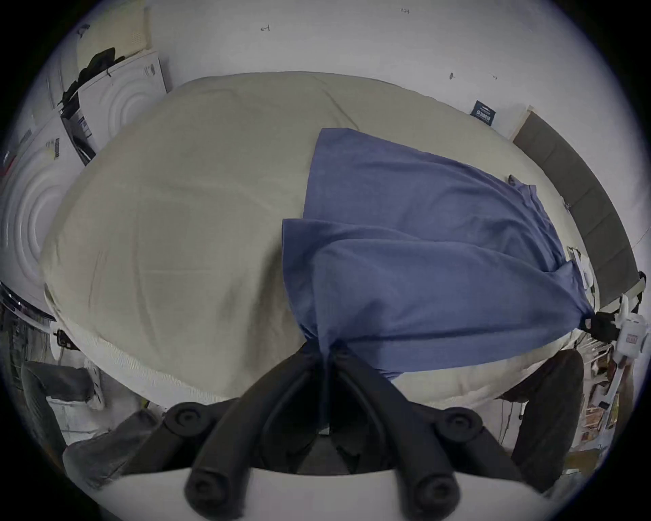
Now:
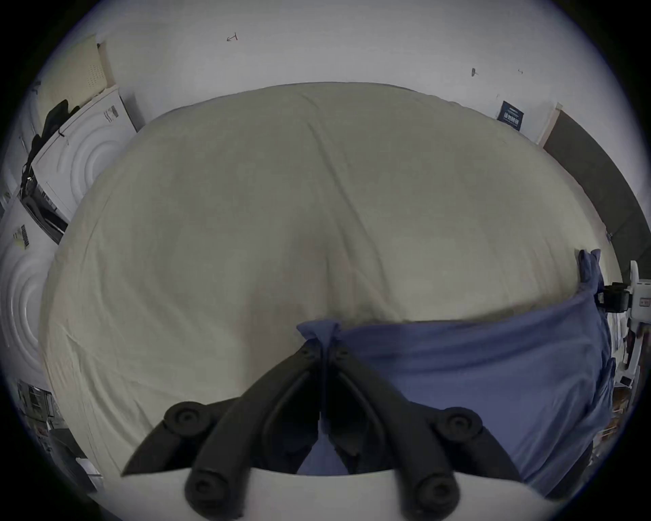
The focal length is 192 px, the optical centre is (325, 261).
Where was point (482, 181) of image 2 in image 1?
[422, 124]
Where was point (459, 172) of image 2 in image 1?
[406, 118]
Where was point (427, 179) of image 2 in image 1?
[385, 116]
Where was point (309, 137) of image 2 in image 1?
[326, 96]
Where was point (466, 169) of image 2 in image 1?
[412, 118]
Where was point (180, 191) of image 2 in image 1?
[252, 107]
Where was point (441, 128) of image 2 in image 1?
[406, 104]
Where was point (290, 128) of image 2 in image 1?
[314, 92]
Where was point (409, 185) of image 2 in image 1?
[375, 116]
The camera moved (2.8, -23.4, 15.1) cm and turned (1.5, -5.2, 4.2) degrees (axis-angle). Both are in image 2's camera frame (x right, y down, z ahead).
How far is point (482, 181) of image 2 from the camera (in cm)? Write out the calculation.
Match in image 1: (422, 124)
Lens distortion: too large to triangulate
Estimated depth ≈ 19.0 cm
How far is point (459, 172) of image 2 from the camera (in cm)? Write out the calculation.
Match in image 1: (406, 118)
Lens distortion: too large to triangulate
Estimated depth ≈ 19.4 cm
